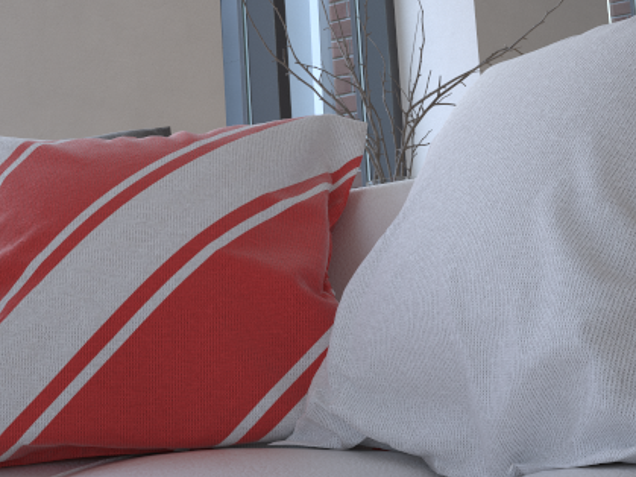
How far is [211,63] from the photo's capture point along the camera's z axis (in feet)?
11.9

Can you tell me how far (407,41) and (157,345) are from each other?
366 cm

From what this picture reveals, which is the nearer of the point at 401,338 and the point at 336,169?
the point at 401,338

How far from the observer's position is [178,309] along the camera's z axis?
4.45ft

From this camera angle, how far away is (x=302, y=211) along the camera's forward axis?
1.49 metres

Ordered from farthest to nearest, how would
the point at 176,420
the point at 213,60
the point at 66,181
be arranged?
the point at 213,60
the point at 66,181
the point at 176,420

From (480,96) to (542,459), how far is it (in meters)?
0.37

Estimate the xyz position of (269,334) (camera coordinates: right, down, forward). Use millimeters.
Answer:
(-49, 96, 1369)

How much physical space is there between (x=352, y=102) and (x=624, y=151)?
3.83 meters

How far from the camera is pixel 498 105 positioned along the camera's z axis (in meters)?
1.22

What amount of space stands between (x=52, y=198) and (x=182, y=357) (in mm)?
237

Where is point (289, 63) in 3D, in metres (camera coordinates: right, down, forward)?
(-0.10, -0.60, 4.62)

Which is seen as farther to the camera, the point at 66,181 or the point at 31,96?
the point at 31,96

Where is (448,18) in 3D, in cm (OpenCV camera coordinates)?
(46, -78, 477)

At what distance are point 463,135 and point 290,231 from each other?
0.95 feet

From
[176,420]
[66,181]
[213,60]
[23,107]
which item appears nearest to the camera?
[176,420]

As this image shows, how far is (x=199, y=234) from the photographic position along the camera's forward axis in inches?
55.1

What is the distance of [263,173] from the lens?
4.92 feet

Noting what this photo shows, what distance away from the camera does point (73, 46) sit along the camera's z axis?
326 cm

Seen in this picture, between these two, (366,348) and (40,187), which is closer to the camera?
(366,348)

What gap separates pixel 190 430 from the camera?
1338 millimetres

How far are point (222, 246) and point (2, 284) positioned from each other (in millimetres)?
231

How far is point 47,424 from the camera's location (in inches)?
51.7
